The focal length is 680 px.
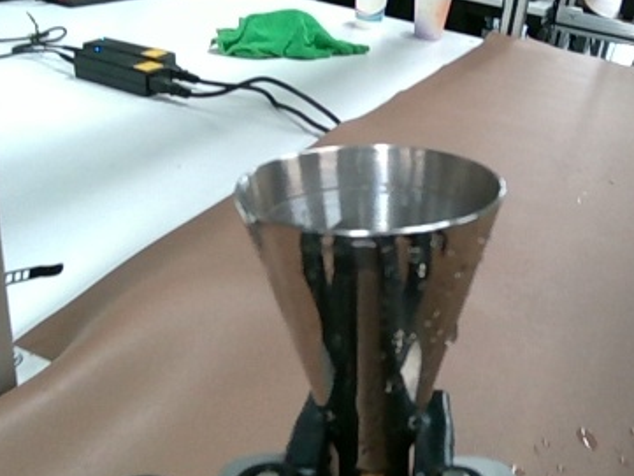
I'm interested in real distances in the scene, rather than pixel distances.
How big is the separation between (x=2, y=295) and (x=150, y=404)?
9.0 centimetres

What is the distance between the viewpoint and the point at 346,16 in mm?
1356

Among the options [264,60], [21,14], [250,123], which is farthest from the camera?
[21,14]

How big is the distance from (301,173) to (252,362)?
0.289 m

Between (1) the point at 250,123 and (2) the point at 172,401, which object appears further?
(1) the point at 250,123

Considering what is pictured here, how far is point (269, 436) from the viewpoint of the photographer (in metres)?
0.363

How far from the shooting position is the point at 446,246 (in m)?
0.104

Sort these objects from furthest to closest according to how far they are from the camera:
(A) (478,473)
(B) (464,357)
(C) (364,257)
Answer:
(B) (464,357)
(A) (478,473)
(C) (364,257)

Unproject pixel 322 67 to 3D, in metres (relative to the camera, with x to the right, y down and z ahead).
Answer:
(0.009, -0.255, 1.012)

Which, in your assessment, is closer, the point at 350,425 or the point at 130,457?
the point at 350,425

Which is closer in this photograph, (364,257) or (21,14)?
(364,257)

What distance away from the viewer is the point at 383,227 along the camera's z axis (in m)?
0.136

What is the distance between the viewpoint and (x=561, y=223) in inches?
23.79

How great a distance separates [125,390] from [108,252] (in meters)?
0.165

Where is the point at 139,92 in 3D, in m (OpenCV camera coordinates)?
(-0.204, -0.172, 0.825)

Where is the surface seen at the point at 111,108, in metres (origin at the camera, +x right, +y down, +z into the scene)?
(-0.222, -0.144, 0.778)

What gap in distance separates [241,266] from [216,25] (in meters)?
0.777

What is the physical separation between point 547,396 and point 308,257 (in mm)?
340

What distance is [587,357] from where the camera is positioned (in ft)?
1.430

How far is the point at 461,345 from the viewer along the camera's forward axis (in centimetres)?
43.9

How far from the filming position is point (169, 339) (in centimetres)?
41.7

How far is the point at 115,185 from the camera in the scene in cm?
61.5

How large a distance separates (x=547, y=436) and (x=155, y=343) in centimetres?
22.9
